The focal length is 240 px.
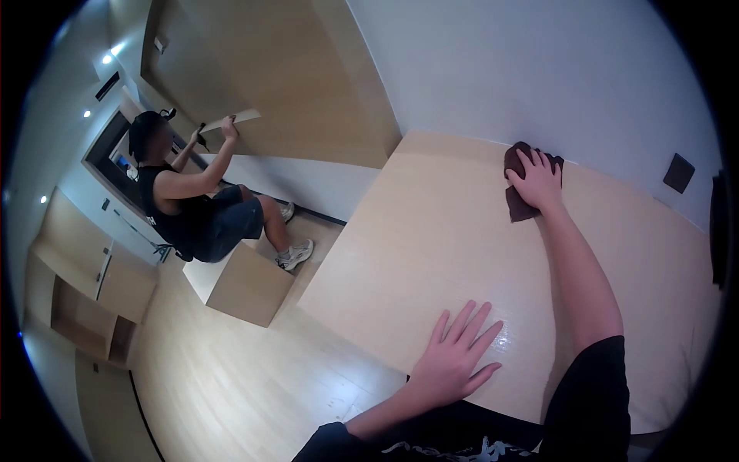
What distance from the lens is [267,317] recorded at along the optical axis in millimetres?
1234

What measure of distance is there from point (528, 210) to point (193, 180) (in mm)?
1031

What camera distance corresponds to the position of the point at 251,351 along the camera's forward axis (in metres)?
1.12

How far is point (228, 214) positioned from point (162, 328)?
1.39 meters

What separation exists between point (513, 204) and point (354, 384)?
100.3 centimetres

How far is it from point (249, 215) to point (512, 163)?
1060 mm

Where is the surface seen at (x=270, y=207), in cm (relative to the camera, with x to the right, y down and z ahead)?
(-47.4, -10.6, 108.2)

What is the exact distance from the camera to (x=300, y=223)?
1600mm

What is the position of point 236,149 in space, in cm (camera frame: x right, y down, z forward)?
(-71.7, -43.9, 109.5)

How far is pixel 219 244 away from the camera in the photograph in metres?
0.96

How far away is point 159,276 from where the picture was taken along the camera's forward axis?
1752 mm

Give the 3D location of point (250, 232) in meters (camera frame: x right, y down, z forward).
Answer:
(-0.568, 0.014, 1.045)

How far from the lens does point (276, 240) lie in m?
1.16

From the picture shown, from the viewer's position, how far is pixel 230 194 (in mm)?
1186

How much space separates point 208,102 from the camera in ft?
3.83

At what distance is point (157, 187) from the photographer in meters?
0.65
